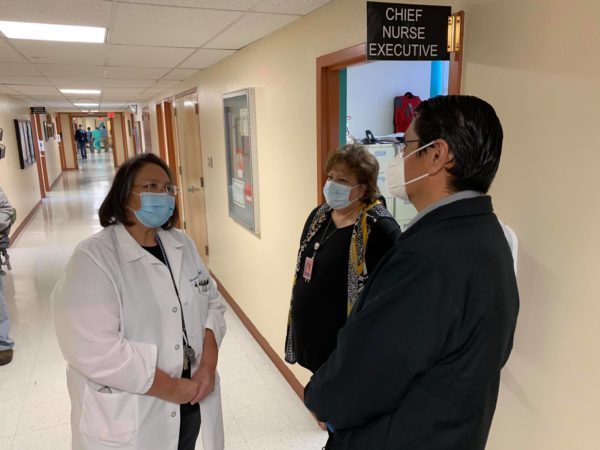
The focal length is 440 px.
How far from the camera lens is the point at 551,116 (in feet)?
3.92

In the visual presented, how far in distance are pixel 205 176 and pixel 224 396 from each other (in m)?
2.77

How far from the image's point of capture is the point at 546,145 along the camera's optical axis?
1.22m

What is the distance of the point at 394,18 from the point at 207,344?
1.30 metres

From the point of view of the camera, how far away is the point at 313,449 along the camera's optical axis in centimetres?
243

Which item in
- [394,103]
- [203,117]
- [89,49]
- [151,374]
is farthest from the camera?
[203,117]

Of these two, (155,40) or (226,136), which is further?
(226,136)

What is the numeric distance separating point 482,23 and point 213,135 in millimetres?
3363

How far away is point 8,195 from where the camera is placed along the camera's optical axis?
6.61 meters

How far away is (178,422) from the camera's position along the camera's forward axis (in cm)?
151

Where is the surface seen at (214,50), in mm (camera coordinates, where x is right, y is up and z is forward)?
(-666, 1359, 3387)

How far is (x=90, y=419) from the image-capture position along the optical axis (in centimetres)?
139

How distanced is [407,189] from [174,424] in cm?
113

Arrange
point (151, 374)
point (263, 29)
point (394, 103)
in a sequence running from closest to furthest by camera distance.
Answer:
1. point (151, 374)
2. point (263, 29)
3. point (394, 103)

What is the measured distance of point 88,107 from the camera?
11625 mm

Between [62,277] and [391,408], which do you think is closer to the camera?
[391,408]

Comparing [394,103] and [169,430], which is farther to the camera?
[394,103]

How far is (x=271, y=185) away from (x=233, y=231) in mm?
1181

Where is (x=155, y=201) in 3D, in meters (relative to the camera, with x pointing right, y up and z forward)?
(-0.51, 0.08, 1.55)

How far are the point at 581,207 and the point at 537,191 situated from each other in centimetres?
14

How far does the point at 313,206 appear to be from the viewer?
2510 mm

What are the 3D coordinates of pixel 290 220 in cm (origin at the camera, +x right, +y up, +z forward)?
(-6, 3, 285)

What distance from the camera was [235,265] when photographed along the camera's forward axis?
4.15 metres
